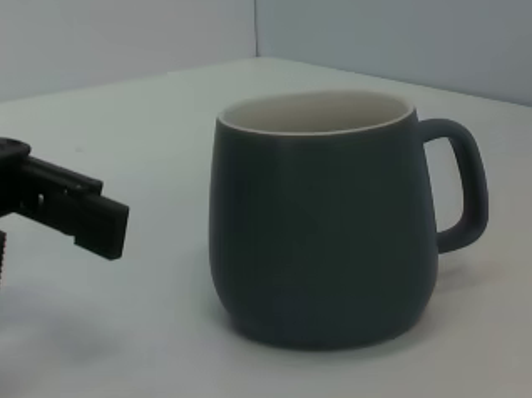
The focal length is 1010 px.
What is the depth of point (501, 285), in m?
0.45
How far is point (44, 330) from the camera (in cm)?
43.5
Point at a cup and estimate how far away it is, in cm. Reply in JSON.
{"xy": [325, 241], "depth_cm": 38.7}
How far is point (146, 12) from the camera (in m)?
1.00
